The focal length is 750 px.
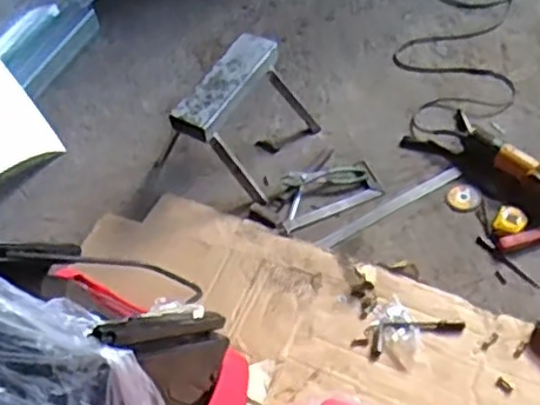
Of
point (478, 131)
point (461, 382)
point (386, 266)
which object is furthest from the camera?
point (478, 131)

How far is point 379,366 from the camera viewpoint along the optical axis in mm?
1473

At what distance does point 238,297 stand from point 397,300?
1.103ft

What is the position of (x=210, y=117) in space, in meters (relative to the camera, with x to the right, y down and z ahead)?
(-0.136, -0.193, 1.686)

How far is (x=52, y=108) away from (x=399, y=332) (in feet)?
3.89

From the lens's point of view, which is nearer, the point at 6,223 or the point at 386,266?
the point at 386,266

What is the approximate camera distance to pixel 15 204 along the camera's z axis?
74.41 inches

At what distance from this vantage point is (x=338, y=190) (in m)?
1.78

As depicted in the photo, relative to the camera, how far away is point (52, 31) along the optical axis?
7.578 feet

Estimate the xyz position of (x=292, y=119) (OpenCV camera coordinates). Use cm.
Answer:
(5.8, -21.8, 196.4)

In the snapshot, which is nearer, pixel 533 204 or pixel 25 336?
pixel 25 336

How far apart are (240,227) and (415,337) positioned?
479mm

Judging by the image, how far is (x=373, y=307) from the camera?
1568 mm

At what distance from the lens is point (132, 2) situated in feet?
7.72

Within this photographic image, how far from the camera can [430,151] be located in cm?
183.9

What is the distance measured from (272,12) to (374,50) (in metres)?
0.37

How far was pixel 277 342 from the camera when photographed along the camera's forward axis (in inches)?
60.27

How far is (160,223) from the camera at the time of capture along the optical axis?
179.2 cm

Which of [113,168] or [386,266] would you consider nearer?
[386,266]

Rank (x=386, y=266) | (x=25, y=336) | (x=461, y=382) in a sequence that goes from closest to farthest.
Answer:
(x=25, y=336)
(x=461, y=382)
(x=386, y=266)

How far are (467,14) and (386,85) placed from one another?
15.36 inches

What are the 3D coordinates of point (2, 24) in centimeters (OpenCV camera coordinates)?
(-80.8, -54.0, 222.7)

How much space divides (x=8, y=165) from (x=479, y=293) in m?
1.18
